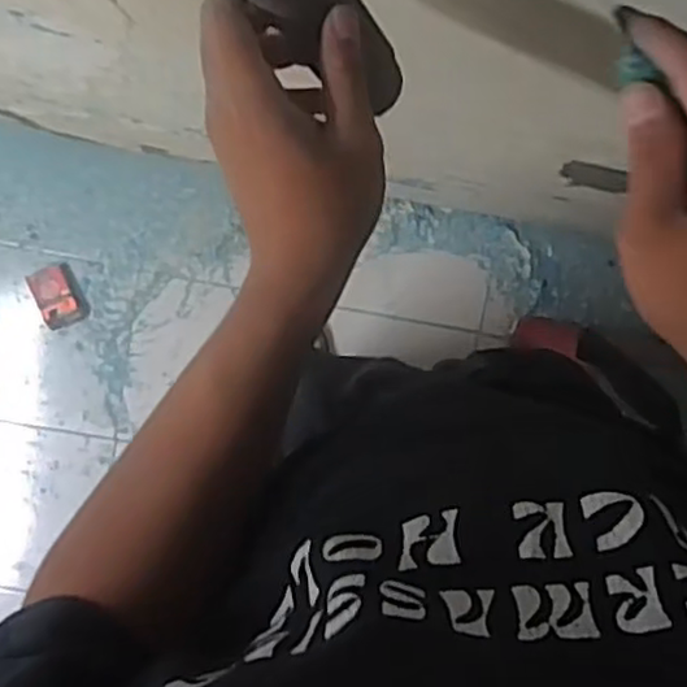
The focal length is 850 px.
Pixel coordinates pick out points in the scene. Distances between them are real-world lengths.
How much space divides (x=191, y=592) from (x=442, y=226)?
47.01 inches

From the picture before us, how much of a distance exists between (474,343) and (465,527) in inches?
48.05

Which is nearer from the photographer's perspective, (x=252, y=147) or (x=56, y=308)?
(x=252, y=147)

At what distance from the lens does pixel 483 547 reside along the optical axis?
321mm

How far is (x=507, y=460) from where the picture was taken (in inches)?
15.25

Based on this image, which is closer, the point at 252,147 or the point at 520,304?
the point at 252,147

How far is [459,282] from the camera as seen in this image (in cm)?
152.7

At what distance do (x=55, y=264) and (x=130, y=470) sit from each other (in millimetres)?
1161

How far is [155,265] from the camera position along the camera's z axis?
1.524m

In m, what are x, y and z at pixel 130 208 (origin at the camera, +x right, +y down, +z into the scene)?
(-0.359, -0.226, 1.506)

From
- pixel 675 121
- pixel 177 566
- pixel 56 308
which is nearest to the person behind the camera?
pixel 675 121

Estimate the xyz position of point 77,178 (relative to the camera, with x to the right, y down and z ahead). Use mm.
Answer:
(-446, -274, 1502)

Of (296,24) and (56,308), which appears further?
(56,308)

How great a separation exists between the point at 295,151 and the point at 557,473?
0.191 meters

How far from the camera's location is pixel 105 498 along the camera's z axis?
1.380 feet

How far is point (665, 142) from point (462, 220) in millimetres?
1173

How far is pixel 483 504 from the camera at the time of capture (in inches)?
13.64

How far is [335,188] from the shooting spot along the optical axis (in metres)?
0.415

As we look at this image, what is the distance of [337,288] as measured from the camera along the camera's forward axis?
431 millimetres

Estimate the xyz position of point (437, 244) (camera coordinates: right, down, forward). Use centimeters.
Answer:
(17.0, -17.2, 151.6)

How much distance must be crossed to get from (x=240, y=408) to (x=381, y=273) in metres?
1.102

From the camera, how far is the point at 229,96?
15.96 inches

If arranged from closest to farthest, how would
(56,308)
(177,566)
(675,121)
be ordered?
1. (675,121)
2. (177,566)
3. (56,308)
